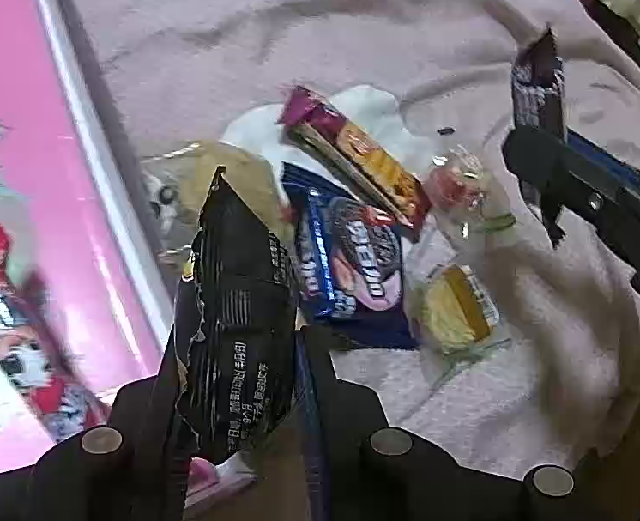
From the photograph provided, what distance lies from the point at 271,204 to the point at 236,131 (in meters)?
0.057

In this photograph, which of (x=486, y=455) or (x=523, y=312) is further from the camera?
(x=523, y=312)

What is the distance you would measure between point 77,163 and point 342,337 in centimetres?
13.7

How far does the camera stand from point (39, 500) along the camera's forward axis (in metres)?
0.062

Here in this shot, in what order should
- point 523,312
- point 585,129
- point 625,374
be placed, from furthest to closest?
point 585,129
point 625,374
point 523,312

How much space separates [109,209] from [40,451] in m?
0.103

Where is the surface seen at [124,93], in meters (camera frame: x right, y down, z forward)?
(-0.093, -0.080, 0.232)

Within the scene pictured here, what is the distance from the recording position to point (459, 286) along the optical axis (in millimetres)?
232

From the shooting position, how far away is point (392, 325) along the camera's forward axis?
0.754ft

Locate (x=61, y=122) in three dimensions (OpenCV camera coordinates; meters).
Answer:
(-0.117, -0.062, 0.214)

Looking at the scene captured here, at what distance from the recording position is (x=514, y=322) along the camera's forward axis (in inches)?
10.02

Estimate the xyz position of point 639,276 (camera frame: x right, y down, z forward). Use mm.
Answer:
(94, 7, 135)

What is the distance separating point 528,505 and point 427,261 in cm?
19.1

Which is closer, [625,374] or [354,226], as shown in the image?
[354,226]

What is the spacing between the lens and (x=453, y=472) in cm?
7.6

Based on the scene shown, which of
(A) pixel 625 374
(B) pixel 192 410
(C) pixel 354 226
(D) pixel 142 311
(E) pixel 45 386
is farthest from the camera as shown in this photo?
(A) pixel 625 374

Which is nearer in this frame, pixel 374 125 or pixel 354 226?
pixel 354 226

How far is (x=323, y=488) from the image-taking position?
0.253ft

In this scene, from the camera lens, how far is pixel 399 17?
0.306m

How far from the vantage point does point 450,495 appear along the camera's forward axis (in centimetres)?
7.1

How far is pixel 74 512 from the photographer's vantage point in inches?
2.44

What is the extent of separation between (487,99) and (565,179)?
0.177 m

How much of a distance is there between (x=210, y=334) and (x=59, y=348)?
12.5 centimetres
